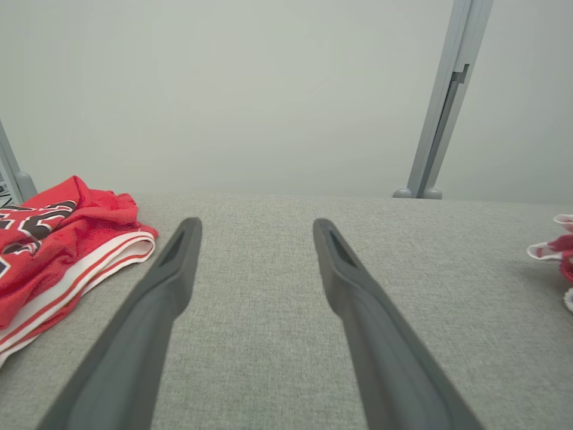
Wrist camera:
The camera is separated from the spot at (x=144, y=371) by 60 millimetres.
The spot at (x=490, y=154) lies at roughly 629 millimetres from the camera.
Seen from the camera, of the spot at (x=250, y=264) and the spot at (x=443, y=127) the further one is the spot at (x=443, y=127).
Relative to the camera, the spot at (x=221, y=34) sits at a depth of 520 millimetres.
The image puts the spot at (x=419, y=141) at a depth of 617 millimetres.
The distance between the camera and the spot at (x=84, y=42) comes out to 527 millimetres.
